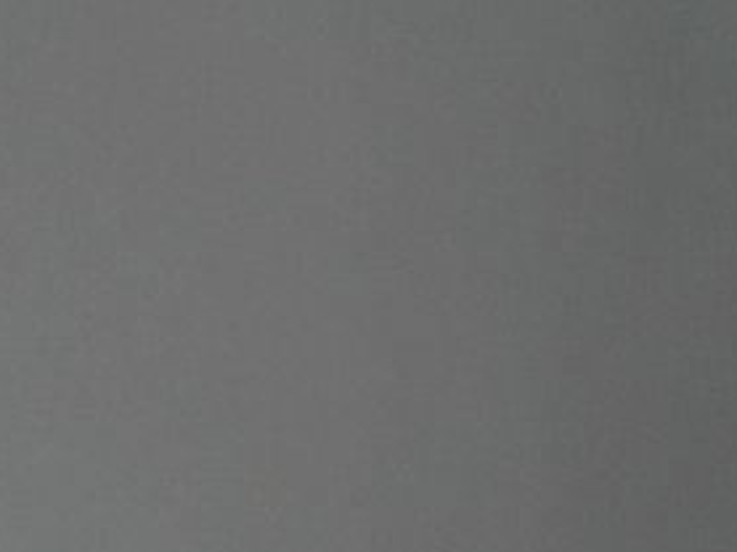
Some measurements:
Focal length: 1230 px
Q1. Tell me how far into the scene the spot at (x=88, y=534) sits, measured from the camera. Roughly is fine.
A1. 0.37 metres

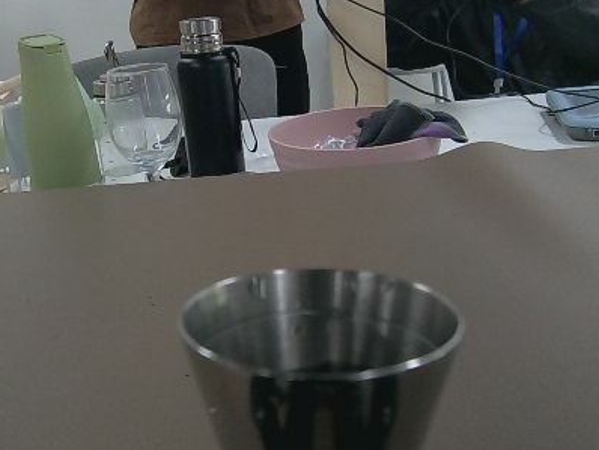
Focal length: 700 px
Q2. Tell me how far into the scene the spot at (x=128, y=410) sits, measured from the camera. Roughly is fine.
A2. 0.31 metres

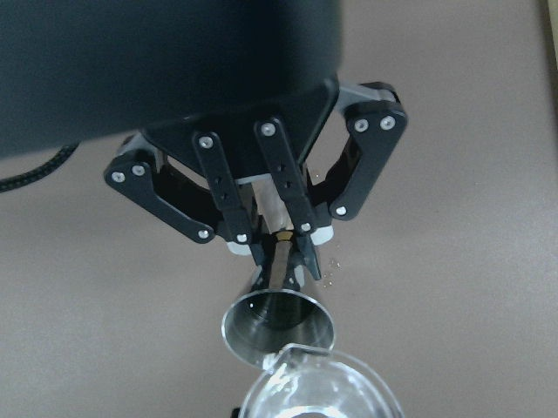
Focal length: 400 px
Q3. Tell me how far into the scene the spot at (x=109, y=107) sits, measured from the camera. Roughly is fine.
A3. 0.07 metres

